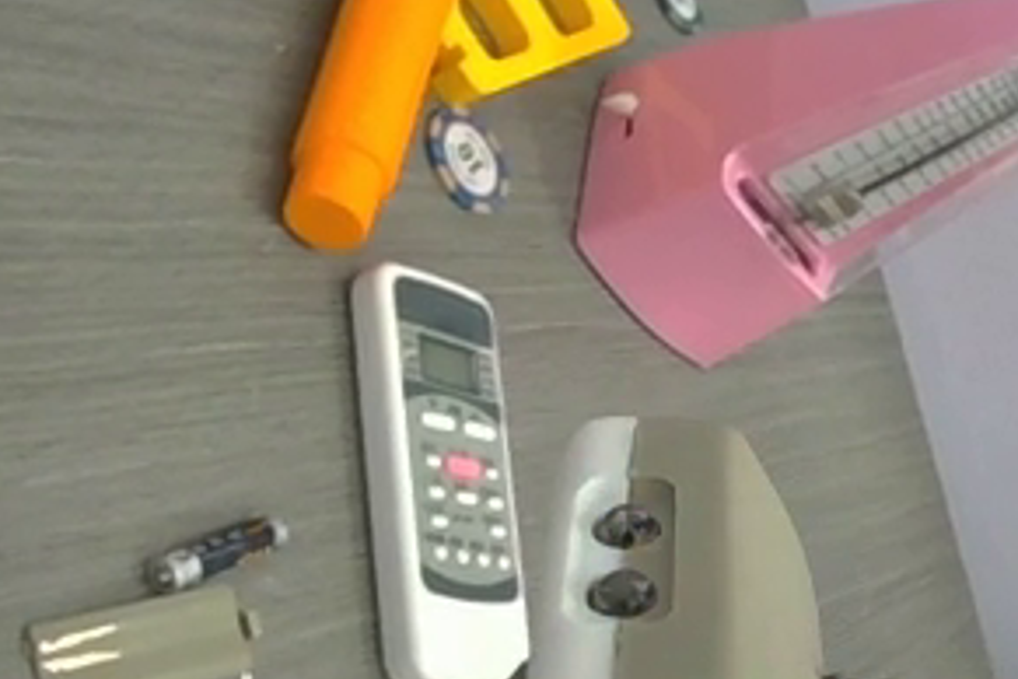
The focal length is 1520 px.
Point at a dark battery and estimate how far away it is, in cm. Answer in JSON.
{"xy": [208, 558], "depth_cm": 39.0}
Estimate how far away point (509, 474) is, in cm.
49.3
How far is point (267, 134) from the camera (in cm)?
45.9
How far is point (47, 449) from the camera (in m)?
0.367
